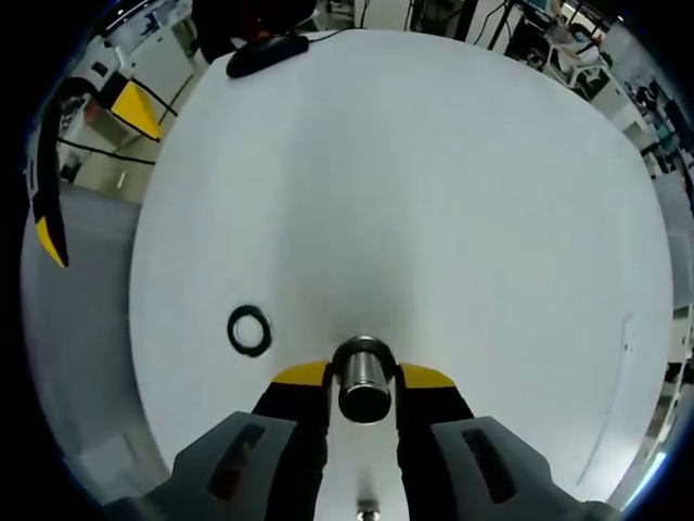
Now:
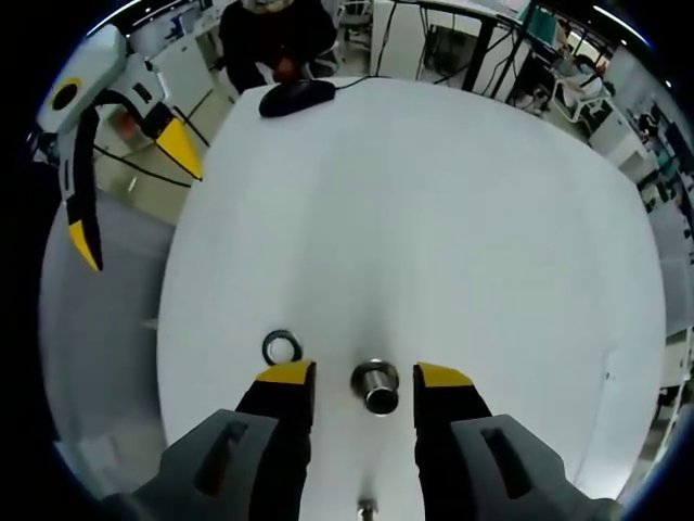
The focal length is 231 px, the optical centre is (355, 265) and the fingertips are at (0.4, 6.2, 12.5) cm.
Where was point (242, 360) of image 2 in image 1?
[216, 345]
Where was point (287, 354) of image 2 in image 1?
[255, 335]
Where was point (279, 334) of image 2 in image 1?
[245, 311]
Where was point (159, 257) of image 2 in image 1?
[126, 240]
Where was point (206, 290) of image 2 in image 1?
[172, 269]
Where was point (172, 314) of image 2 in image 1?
[143, 301]
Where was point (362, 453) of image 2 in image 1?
[358, 452]
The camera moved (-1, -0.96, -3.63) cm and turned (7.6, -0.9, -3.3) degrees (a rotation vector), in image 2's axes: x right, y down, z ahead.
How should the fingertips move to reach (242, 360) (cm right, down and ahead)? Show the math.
Same point in image 1: (216, 345)
Lens distortion: too large to triangulate
Estimated depth: about 16.7 cm
Right of the camera: about -9.6 cm
Down from the camera: about 8.1 cm
From the fingertips = (right, down, depth) - fingertips = (-9.6, 8.1, 16.7) - (0.4, 6.2, 12.5) = (-10.0, 1.9, 4.2) cm
If I closed now, would that point be between the fingertips? no
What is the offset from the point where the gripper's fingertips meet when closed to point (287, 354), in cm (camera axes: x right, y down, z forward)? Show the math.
Same point in image 1: (255, 335)
Lens distortion: too large to triangulate
Estimated depth: about 16.9 cm
Right of the camera: about -5.4 cm
Down from the camera: about 7.1 cm
From the fingertips = (right, down, depth) - fingertips = (-5.4, 7.1, 16.9) - (0.4, 6.2, 12.5) = (-5.8, 0.9, 4.4) cm
If I closed now, would that point be between the fingertips? no
